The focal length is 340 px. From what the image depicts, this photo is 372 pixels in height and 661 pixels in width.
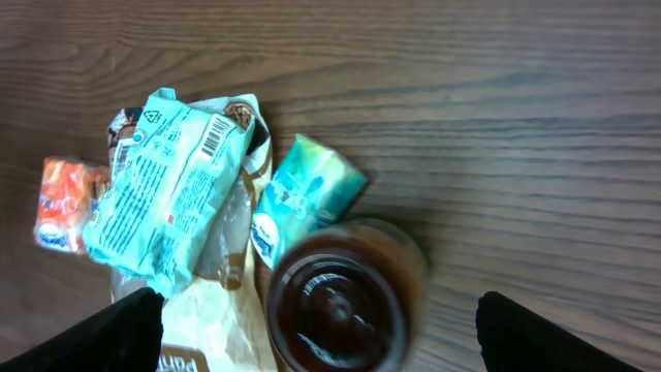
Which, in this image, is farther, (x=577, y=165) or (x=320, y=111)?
(x=320, y=111)

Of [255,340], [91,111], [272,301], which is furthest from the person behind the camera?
[91,111]

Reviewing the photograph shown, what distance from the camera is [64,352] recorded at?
61 mm

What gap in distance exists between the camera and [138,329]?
0.276ft

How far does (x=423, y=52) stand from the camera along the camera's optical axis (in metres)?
0.20

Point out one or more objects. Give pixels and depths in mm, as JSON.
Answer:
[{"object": "barcode", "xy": [216, 136], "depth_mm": 205}, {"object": "dark-lidded jar", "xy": [336, 300], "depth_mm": 130}, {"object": "small teal tissue pack", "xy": [305, 196], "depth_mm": 185}]

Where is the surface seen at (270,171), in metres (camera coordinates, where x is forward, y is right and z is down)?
(0.220, -0.038, -0.009)

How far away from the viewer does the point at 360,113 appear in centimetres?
21.4

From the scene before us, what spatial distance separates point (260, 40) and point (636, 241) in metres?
0.25

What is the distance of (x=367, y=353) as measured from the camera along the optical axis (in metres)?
0.13

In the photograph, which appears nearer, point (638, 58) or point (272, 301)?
point (272, 301)

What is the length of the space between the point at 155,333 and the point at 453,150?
170mm

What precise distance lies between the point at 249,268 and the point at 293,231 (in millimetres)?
57

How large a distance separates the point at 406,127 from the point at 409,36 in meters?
0.06

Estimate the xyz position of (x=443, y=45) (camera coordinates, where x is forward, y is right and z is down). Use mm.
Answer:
(197, 69, -82)

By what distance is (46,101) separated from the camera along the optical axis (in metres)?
0.32

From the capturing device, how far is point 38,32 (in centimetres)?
32.2

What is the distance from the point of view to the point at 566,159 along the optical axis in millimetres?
176
